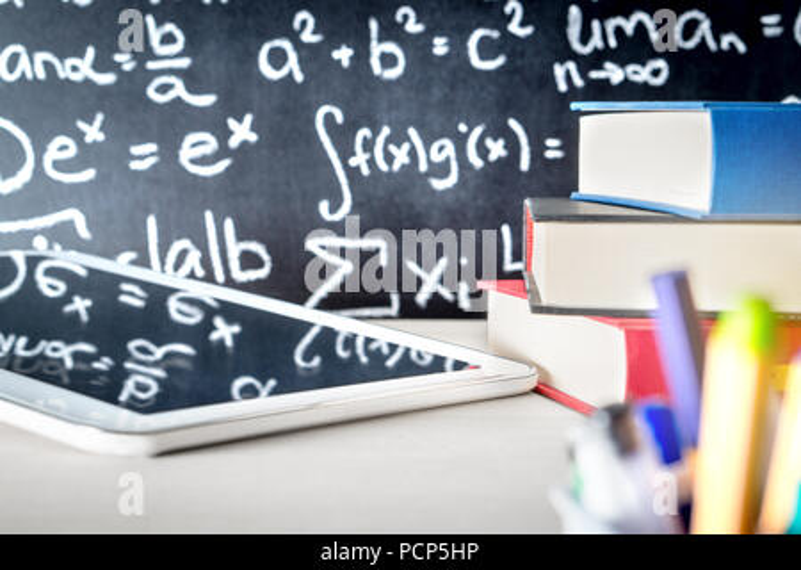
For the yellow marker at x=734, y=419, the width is 0.016 metres.
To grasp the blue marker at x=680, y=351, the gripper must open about 0.012 metres.
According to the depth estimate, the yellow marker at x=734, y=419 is 0.344 metres from the camera.
